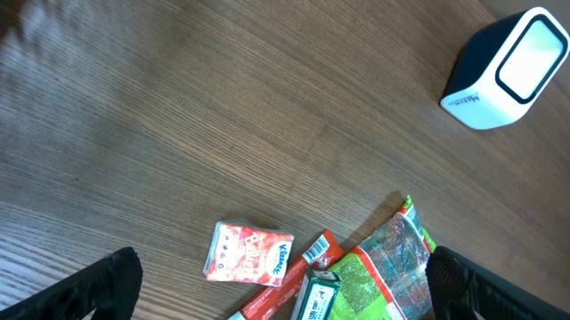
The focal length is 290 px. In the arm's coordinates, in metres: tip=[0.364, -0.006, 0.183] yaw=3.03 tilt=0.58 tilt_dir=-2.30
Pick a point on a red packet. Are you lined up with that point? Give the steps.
Red packet: pixel (250, 250)
Spot straight below the gripper: (211, 197)
Gap right in the image ≈ 0.031 m
Gap up in the image ≈ -0.046 m
Image right, in the arm's axes = (cos(yaw), sin(yaw)) = (cos(3.03), sin(3.03)) = (-0.994, 0.111)
Image up, in the arm's axes = (-sin(yaw), cos(yaw)) = (-0.111, -0.994)
Move = gap right × image right + gap up × image up = 0.031 × (-0.994, 0.111) + (-0.046) × (-0.111, -0.994) = (-0.026, 0.049) m
New position = tip + move = (0.364, -0.006) + (-0.026, 0.049) = (0.338, 0.043) m
Distance to move = √((-0.026)² + 0.049²) = 0.055 m
Lined up (within 0.02 m)? 0.055 ≥ 0.02, so no
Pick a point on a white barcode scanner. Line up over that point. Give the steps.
White barcode scanner: pixel (513, 54)
Spot straight below the gripper: (211, 197)
Gap right in the image ≈ 0.321 m
Gap up in the image ≈ 0.159 m
Image right, in the arm's axes = (cos(yaw), sin(yaw)) = (cos(3.03), sin(3.03)) = (-0.994, 0.111)
Image up, in the arm's axes = (-sin(yaw), cos(yaw)) = (-0.111, -0.994)
Move = gap right × image right + gap up × image up = 0.321 × (-0.994, 0.111) + 0.159 × (-0.111, -0.994) = (-0.337, -0.122) m
New position = tip + move = (0.364, -0.006) + (-0.337, -0.122) = (0.027, -0.128) m
Distance to move = √((-0.337)² + (-0.122)²) = 0.358 m
Already lined up (within 0.02 m)? 0.358 ≥ 0.02, so no
